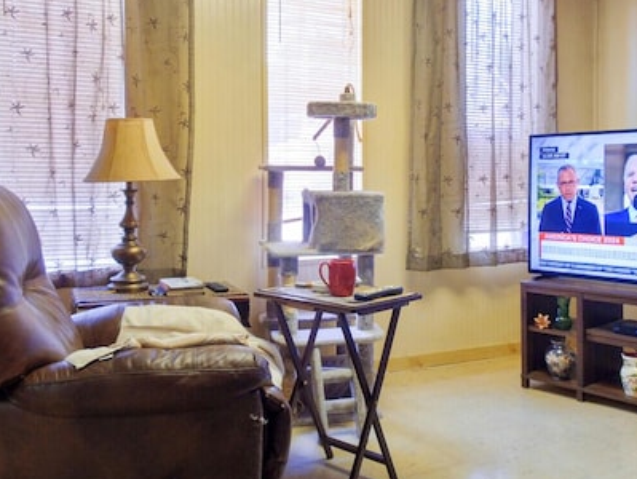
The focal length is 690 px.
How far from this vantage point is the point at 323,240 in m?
3.00

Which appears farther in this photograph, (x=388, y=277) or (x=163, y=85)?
(x=388, y=277)

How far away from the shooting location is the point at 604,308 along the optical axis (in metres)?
3.46

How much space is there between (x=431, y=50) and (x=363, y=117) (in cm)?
95

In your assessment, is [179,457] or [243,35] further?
[243,35]

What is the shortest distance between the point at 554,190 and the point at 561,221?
0.16 m

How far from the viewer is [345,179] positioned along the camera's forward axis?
326 cm

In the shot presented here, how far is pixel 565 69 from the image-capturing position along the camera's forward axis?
4331mm

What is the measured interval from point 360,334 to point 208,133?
124cm

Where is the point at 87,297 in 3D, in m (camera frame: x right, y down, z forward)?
(-0.92, 0.23, 2.84)

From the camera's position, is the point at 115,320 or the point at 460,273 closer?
the point at 115,320

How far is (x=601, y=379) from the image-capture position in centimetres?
345

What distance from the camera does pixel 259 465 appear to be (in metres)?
1.88

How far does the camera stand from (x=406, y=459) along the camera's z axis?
272cm

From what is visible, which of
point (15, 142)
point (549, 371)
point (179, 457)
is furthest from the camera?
point (549, 371)

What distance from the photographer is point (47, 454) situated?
1769 millimetres

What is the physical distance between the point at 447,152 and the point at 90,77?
1949mm

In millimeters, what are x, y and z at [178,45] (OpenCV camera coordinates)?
(-662, -918, 3244)

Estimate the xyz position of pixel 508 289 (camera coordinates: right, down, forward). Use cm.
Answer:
(119, 31, 427)

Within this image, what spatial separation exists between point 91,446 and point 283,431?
1.62ft

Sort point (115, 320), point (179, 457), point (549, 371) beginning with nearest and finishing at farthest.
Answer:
point (179, 457) → point (115, 320) → point (549, 371)

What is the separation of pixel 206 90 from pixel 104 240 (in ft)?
2.86

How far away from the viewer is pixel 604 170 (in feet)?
10.8
